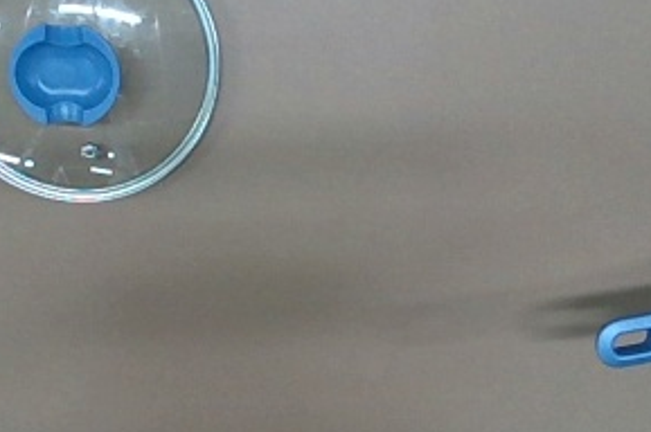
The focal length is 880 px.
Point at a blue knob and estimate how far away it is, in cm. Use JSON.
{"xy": [64, 64], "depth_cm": 48.0}
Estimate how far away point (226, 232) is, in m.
0.56
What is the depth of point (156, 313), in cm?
57.6
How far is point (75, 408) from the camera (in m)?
0.59
